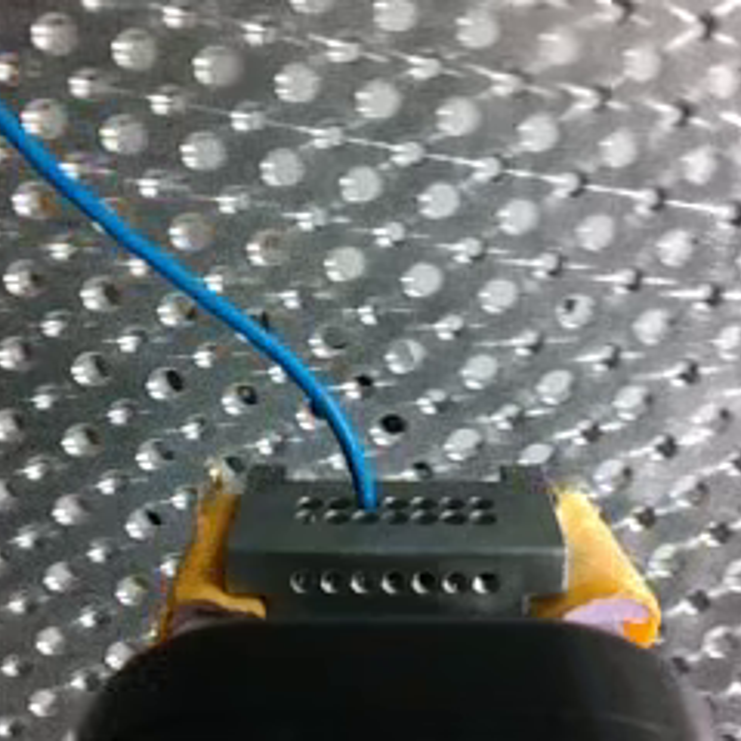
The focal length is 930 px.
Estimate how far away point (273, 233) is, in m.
0.234
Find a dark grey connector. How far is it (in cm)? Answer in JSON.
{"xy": [396, 544], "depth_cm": 11.0}
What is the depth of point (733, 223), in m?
0.228
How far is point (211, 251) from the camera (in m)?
0.236
